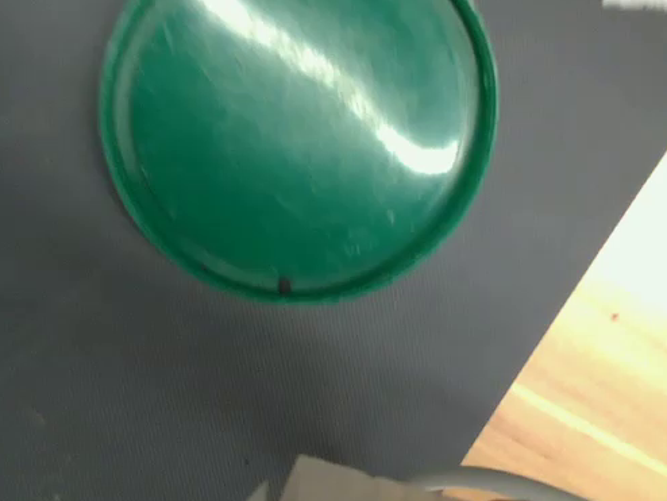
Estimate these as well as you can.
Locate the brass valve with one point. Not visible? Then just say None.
None

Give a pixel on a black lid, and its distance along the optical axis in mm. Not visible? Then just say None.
None

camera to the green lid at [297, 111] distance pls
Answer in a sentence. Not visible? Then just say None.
Judging by eye, the green lid at [297, 111] is 187 millimeters from the camera.

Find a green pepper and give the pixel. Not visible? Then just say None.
None

